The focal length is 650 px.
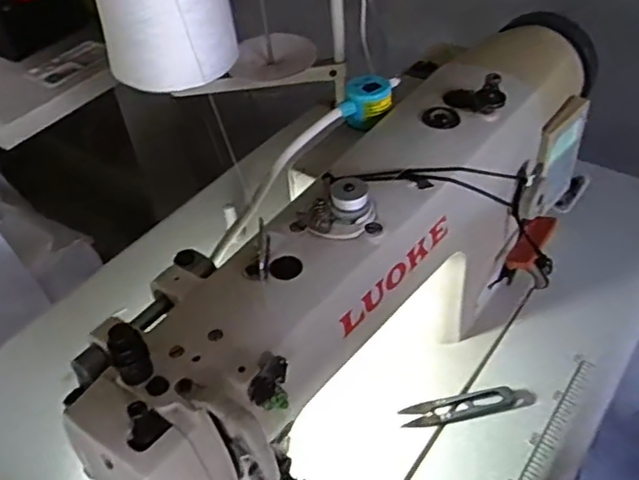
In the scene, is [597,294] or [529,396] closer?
[529,396]

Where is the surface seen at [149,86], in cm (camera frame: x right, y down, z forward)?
(-22.5, -20.2, 85.4)

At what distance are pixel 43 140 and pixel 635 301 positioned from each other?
1.637 m

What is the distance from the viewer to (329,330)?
405 mm

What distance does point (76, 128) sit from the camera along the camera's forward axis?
71.48 inches

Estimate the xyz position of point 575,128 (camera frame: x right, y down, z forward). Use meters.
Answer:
(0.270, -0.118, 0.683)

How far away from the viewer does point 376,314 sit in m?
0.432

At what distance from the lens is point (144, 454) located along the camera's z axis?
320 mm

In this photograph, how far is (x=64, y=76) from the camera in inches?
44.10

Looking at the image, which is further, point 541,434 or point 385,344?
point 385,344

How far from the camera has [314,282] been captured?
1.327 ft

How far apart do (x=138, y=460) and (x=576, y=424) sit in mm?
413

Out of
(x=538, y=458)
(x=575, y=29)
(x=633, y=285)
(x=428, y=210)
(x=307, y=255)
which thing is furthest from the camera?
(x=633, y=285)

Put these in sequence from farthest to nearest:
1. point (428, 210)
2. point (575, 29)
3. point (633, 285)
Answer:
point (633, 285), point (575, 29), point (428, 210)

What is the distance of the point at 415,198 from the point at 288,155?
0.409ft

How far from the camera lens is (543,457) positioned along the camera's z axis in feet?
1.819

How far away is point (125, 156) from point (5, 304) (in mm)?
778

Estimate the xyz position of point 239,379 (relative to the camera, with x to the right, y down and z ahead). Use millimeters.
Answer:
(-43, 76, 350)

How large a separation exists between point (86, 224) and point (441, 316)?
166.6cm

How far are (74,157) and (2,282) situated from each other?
91.9cm

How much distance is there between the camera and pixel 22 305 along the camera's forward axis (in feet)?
3.543

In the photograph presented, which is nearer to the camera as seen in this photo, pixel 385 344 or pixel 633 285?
pixel 385 344

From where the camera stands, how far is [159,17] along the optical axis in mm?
762
